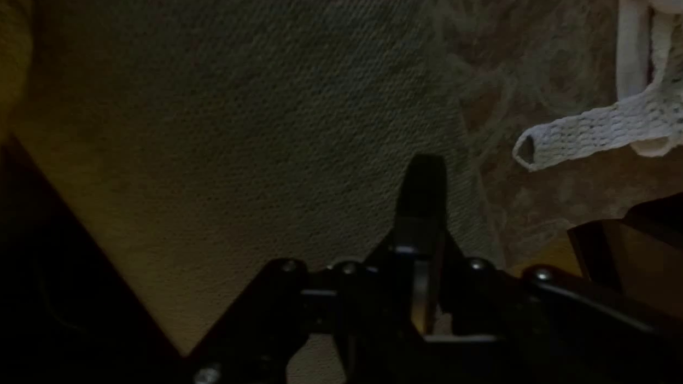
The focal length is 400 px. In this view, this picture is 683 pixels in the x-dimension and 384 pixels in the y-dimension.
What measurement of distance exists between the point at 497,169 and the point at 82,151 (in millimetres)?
336

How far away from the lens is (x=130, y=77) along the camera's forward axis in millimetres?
161

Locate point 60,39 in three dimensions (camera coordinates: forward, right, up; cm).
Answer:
(15.3, -10.6, 5.8)

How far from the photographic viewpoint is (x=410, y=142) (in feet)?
0.670

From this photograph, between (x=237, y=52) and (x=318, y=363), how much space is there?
0.174 m

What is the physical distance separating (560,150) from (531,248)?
0.110 metres

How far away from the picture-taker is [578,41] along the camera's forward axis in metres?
0.360

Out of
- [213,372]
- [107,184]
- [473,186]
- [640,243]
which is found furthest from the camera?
[640,243]

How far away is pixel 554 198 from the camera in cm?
41.8

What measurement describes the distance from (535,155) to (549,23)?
0.117 meters

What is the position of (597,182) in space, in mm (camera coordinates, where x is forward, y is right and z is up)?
(423, 270, 9)

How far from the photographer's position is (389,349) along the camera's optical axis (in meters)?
0.085

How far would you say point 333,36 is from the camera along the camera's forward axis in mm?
170

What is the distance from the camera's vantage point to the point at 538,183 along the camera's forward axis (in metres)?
0.406

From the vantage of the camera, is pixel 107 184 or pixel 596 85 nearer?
pixel 107 184

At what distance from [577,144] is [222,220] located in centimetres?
34.9

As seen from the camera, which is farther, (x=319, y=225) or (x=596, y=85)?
(x=596, y=85)

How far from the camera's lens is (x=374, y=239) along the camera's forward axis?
211 millimetres

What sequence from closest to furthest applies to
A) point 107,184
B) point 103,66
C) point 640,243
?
point 103,66, point 107,184, point 640,243

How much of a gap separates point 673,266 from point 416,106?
1.113m

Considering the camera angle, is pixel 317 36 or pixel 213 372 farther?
pixel 317 36

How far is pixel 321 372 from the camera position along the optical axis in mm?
236

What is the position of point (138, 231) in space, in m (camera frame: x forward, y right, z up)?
(0.211, -0.107, -0.021)
